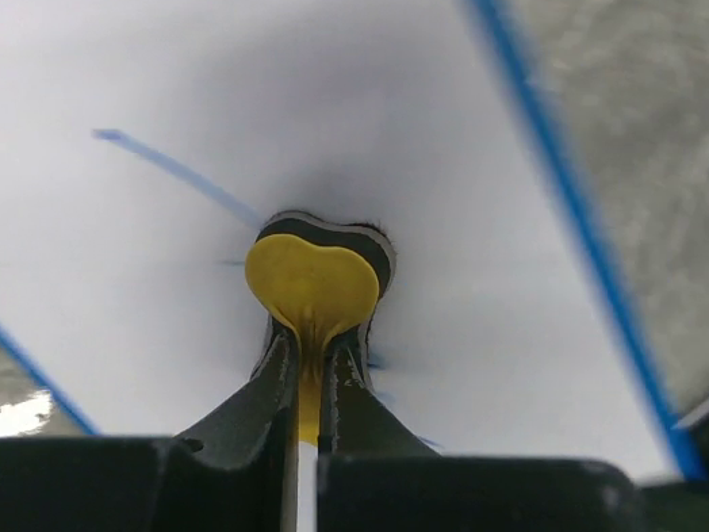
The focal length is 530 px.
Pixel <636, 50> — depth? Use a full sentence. The camera is separated from pixel <636, 50> by 0.338 metres.
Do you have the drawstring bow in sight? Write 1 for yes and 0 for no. 0
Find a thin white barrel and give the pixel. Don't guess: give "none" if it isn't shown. none
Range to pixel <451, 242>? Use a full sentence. The distance between the camera and pixel <451, 242> comes out to 0.148 metres.
